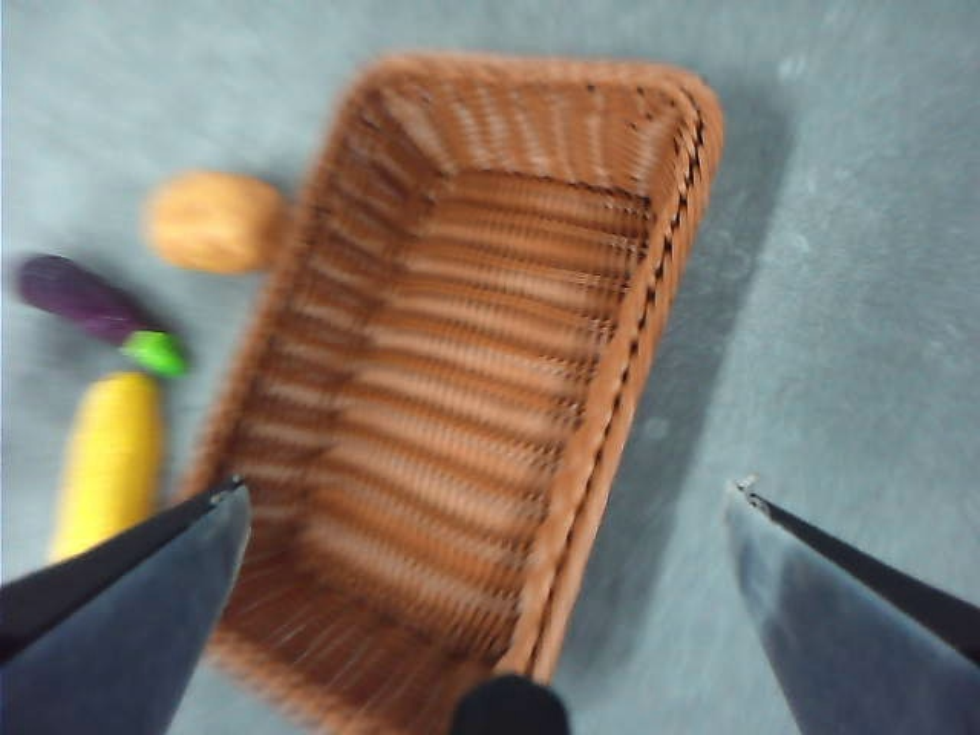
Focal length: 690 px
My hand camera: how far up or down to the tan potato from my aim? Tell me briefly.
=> A correction of 8 mm up.
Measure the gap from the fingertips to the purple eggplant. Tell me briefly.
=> 426 mm in a straight line.
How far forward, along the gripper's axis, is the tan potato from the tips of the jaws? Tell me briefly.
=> About 270 mm, forward only.
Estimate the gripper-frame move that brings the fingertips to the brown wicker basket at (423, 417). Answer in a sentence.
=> Move 39 mm left, 78 mm down and 200 mm forward.
